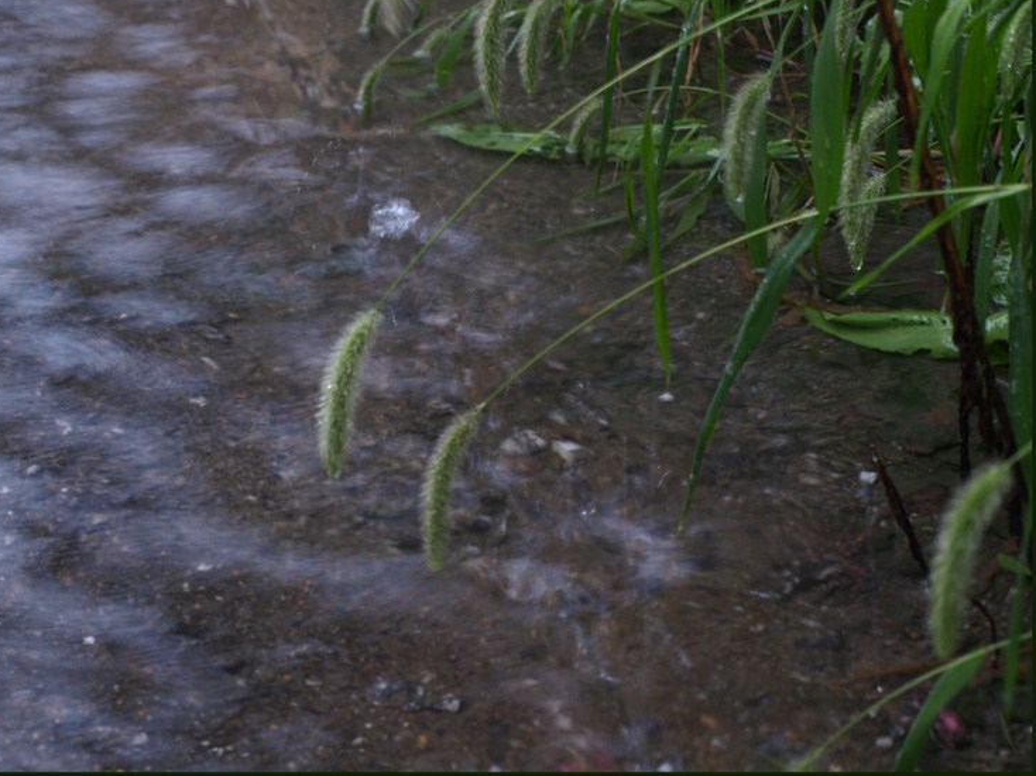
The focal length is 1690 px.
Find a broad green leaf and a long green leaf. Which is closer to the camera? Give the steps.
Broad green leaf: at (904, 330), depth ≈ 71.9 cm
Long green leaf: at (750, 339), depth ≈ 57.2 cm
Compare the depths: 57.2 < 71.9
Closer to the camera: long green leaf
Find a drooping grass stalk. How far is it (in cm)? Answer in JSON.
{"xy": [751, 316], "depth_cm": 57.1}
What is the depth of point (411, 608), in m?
0.629
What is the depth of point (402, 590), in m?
0.638
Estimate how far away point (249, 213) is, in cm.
91.7
